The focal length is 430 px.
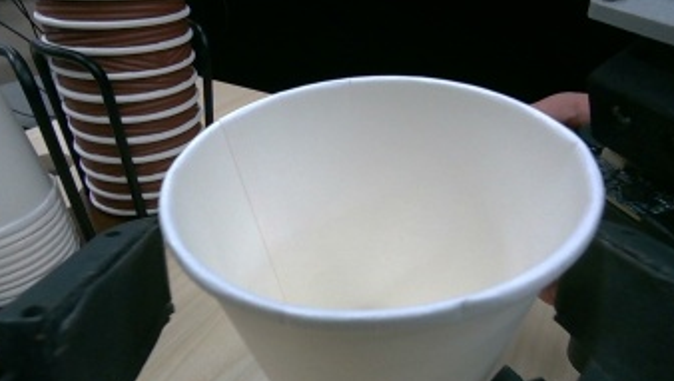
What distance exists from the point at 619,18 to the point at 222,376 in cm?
21.8

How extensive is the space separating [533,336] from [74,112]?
305 mm

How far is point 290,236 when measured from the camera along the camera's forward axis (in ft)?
0.38

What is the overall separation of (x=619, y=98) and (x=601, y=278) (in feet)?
0.23

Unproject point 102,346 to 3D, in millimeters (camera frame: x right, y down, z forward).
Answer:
(-37, 25, 67)

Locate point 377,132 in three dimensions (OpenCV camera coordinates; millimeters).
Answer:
(11, -15, 113)

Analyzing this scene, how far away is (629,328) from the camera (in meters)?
0.07

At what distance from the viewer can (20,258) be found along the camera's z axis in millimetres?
225

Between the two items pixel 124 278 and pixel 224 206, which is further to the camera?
pixel 224 206

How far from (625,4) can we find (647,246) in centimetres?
7.8

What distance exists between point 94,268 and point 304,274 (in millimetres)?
64

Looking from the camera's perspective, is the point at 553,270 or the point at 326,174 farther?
the point at 326,174

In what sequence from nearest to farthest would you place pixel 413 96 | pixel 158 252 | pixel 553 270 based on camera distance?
pixel 553 270
pixel 158 252
pixel 413 96

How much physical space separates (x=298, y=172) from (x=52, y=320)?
0.06 m

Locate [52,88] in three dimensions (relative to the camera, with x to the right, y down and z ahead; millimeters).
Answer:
(-181, -65, 273)

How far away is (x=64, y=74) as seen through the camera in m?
0.25

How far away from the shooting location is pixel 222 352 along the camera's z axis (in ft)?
0.75

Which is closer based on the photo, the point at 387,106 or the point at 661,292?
the point at 661,292

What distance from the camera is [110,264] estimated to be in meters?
0.07

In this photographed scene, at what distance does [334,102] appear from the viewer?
110 millimetres

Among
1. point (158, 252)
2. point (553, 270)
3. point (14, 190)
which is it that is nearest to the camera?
point (553, 270)

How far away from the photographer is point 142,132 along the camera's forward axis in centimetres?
26.8

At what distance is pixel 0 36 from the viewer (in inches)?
51.30
